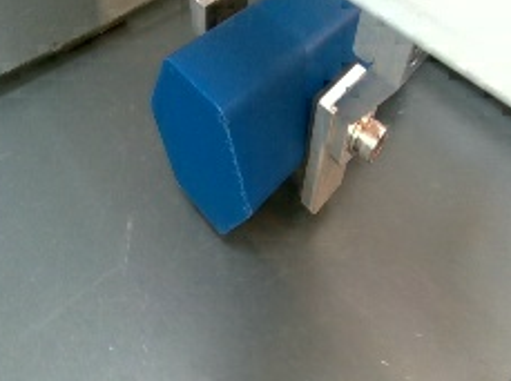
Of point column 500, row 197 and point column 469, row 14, point column 500, row 197 is lower.
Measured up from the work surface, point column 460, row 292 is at 0.0 centimetres.
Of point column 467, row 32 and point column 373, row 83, point column 373, row 83 is lower.
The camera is 11.5 centimetres above the work surface.
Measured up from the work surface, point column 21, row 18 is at 1.8 centimetres.
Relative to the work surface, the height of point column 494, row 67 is 7.9 centimetres.
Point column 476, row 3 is 8.6 centimetres above the work surface.
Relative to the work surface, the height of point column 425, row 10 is 8.1 centimetres.
